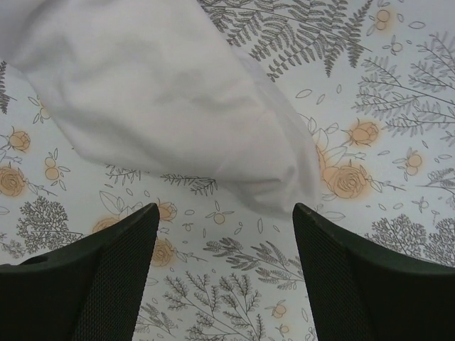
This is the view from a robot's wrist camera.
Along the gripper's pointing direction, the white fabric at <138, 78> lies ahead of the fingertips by 8.1 cm.
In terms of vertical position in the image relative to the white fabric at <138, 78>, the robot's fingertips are further down.
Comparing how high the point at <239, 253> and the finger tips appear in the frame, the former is lower.
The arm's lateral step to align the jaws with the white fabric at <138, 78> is 5.7 cm left.
